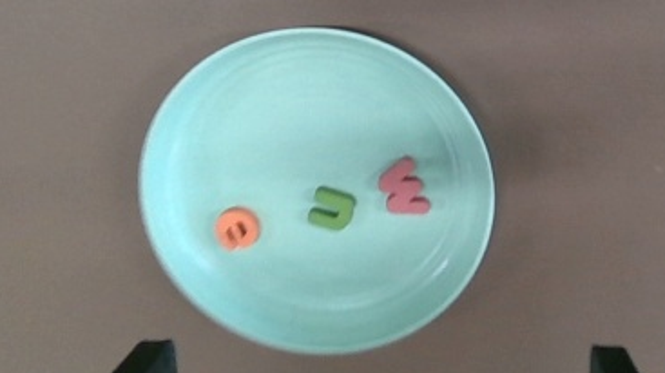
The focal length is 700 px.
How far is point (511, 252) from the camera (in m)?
0.431
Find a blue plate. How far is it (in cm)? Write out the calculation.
Location: (352, 160)
Edges: (140, 191), (493, 191)
Apparent size = 493 - 140 = 353 px
Real size ≈ 19.8 cm
Distance = focal length · real size / apparent size = 700 · 19.8 / 353 = 39.3 cm
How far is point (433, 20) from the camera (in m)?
0.392
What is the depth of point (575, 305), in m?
0.441
